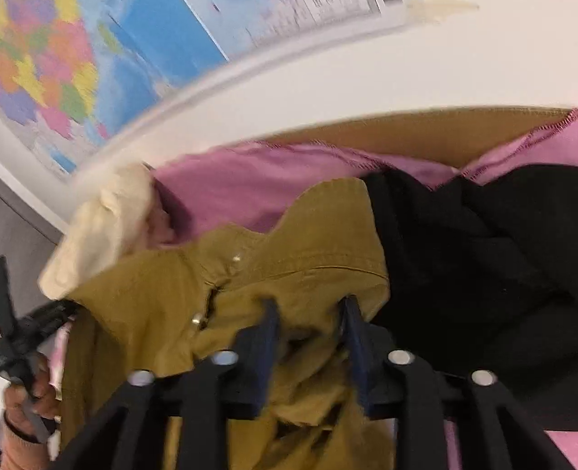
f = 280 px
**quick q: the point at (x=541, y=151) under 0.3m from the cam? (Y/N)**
Y

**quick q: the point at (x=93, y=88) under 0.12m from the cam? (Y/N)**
N

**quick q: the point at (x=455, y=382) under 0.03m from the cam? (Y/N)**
N

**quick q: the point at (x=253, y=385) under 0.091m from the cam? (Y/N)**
Y

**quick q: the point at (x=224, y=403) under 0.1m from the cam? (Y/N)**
Y

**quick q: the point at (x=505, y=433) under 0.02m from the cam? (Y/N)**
N

